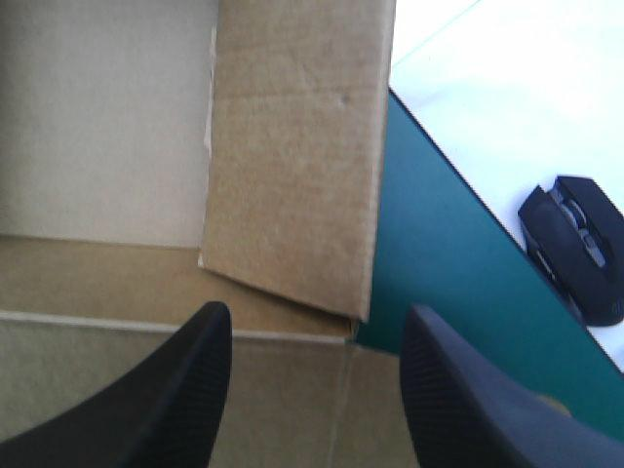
Operator: How much more must the gripper move forward for its fingers to be level with the black computer mouse at (575, 249)?
[A] 180 mm
[B] 89 mm
[C] 44 mm
Robot: [A] 180 mm
Operator: Is it a move to the right to line the TCP up with the black computer mouse at (575, 249)?
[A] No
[B] Yes
Robot: [B] Yes
